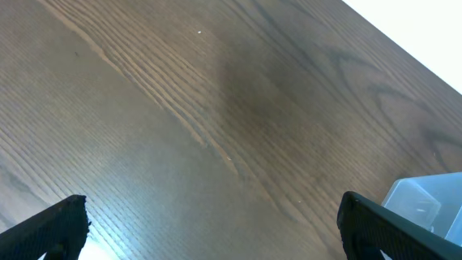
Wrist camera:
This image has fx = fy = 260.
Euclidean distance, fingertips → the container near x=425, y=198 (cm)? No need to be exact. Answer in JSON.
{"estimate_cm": 45}
